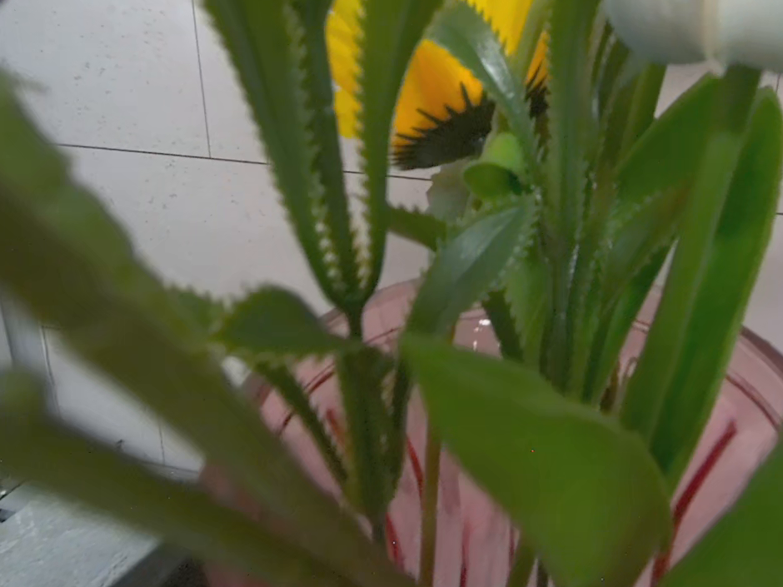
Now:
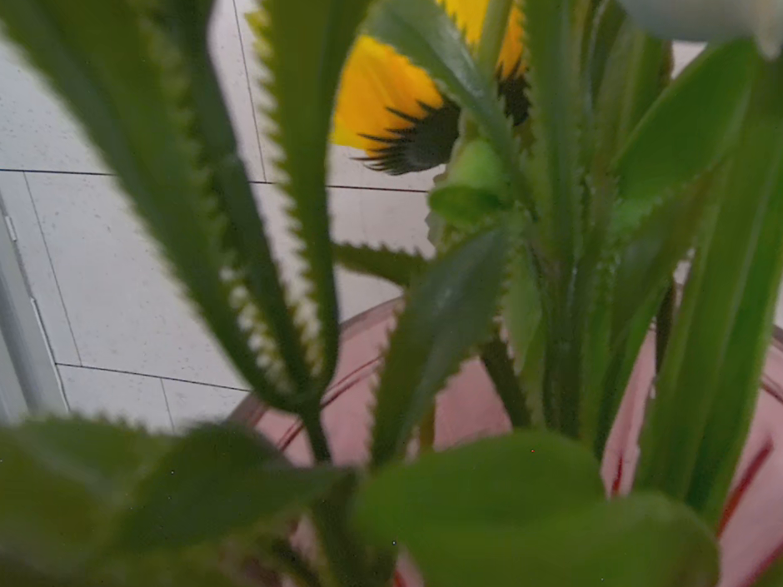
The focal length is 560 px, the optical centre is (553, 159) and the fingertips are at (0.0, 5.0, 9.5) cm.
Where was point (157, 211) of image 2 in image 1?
[274, 137]
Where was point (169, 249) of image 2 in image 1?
[276, 166]
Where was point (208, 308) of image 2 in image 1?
[294, 213]
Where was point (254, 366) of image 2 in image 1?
[320, 262]
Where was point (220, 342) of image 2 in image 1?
[299, 241]
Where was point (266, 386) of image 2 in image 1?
[326, 281]
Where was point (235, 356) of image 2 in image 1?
[308, 253]
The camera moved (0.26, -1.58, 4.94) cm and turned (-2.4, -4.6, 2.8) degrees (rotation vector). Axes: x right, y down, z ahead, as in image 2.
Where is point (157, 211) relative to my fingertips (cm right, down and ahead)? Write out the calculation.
Match in image 1: (274, 137)
Lens distortion: small
Corrected for the turn = (274, 137) rotated by (2.4, 4.6, -2.8) degrees = (326, 127)
Disparity in x = 326 − 157 = 169 px
Pixels from centre = 326 − 553 = -227 px
Depth = (focal length × move right − pixels from centre × move ahead) ÷ disparity = (560 × 0.26 − (-227) × 4.94) ÷ 169 = (145.6 − (-1121.38)) ÷ 169 = 1266.98 ÷ 169 = 7.5 cm
Right of the camera = (x − centre x) × depth ÷ focal length = (157 − 553) × 7.5 ÷ 560 = -5.3 cm
Down from the camera = (y − centre y) × depth ÷ focal length = (211 − 159) × 7.5 ÷ 560 = 0.7 cm
From the fingertips = (right, down, depth) − fingertips = (-5.3, 0.7, 7.5) − (0.0, 5.0, 9.5) = (-5.3, -4.3, -2.0) cm
Between the fingers? no
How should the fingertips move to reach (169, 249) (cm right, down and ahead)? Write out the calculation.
Match in image 1: (276, 166)
Lens distortion: small
Corrected for the turn = (276, 166) rotated by (2.4, 4.6, -2.8) degrees = (330, 155)
Disparity in x = 330 − 169 = 161 px
Pixels from centre = 330 − 553 = -223 px
Depth = (focal length × move right − pixels from centre × move ahead) ÷ disparity = (560 × 0.26 − (-223) × 4.94) ÷ 161 = (145.6 − (-1101.62)) ÷ 161 = 1247.22 ÷ 161 = 7.7 cm
Right of the camera = (x − centre x) × depth ÷ focal length = (169 − 553) × 7.7 ÷ 560 = -5.3 cm
Down from the camera = (y − centre y) × depth ÷ focal length = (249 − 159) × 7.7 ÷ 560 = 1.2 cm
From the fingertips = (right, down, depth) − fingertips = (-5.3, 1.2, 7.7) − (0.0, 5.0, 9.5) = (-5.3, -3.8, -1.8) cm
Between the fingers? no
